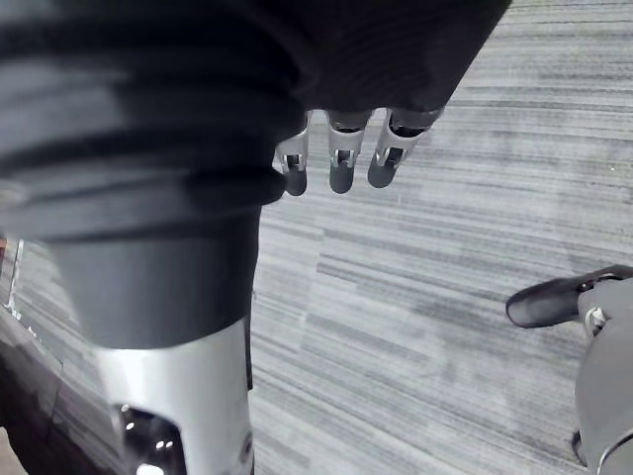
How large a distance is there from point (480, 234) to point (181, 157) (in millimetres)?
609

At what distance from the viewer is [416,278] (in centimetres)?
59.3

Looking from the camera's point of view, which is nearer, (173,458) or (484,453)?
(173,458)

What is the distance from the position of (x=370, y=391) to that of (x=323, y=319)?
0.569ft

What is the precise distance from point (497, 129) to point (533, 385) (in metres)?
0.457

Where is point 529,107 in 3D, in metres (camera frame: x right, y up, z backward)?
(0.398, 0.256, -0.535)

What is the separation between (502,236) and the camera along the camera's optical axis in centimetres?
54.1

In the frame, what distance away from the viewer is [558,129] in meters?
0.519

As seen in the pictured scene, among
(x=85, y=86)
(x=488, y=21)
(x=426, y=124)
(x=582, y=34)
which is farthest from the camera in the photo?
(x=582, y=34)

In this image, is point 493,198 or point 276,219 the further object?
point 276,219

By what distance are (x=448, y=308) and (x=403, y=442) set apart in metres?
0.279

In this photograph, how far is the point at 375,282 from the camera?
627mm

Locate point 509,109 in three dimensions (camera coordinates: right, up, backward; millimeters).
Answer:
(369, 257, -546)

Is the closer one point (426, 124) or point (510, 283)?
point (426, 124)

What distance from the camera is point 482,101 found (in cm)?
56.0

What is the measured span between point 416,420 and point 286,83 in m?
0.666

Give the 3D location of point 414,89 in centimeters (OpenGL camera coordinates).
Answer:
(3.1, 4.6, -8.7)

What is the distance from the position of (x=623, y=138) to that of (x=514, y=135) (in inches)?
6.38

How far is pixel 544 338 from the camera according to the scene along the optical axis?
511 millimetres

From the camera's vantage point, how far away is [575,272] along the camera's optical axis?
502 millimetres

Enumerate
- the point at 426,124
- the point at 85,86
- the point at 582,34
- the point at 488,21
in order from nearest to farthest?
the point at 85,86, the point at 488,21, the point at 426,124, the point at 582,34

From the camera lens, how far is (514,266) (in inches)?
21.02

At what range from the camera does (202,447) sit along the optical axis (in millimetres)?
62
